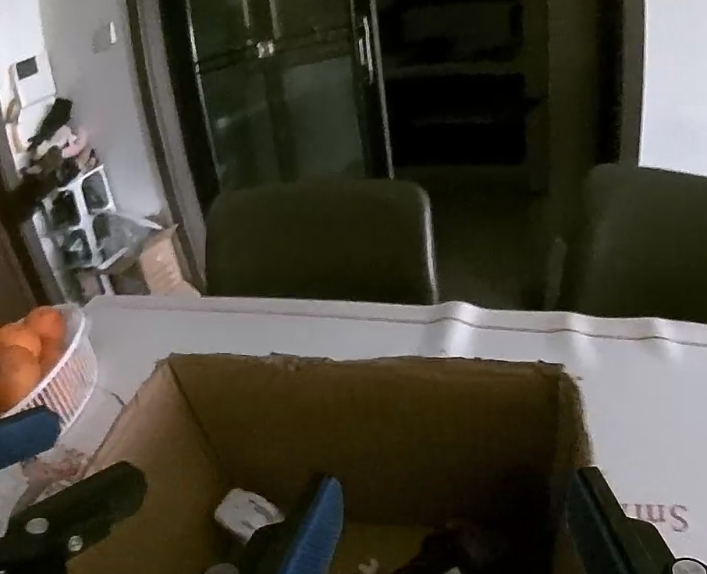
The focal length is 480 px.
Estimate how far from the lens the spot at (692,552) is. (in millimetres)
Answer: 226 mm.
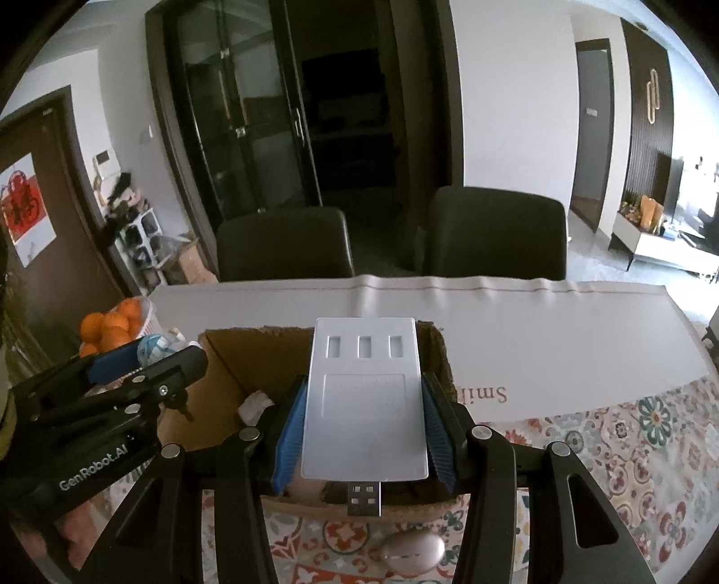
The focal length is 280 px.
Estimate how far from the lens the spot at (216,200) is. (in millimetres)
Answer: 1434 mm.
